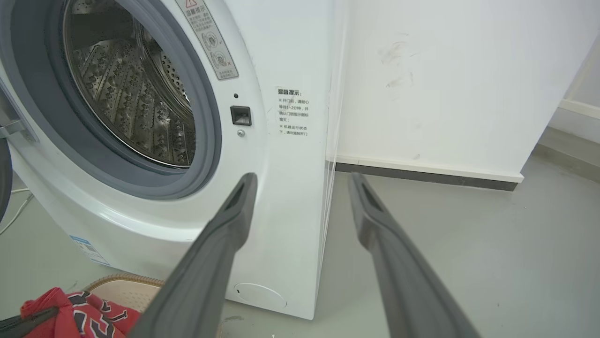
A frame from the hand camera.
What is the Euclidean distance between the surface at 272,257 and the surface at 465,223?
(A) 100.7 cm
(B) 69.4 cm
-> (B) 69.4 cm
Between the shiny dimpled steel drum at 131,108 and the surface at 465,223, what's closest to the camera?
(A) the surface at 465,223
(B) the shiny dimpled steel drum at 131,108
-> (B) the shiny dimpled steel drum at 131,108
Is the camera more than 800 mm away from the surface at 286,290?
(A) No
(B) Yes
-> (A) No
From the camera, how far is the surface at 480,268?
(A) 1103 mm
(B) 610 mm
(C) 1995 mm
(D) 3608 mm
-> (B) 610 mm
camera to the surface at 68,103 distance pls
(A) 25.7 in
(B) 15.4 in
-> (B) 15.4 in
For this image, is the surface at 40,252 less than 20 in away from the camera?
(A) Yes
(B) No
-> (B) No
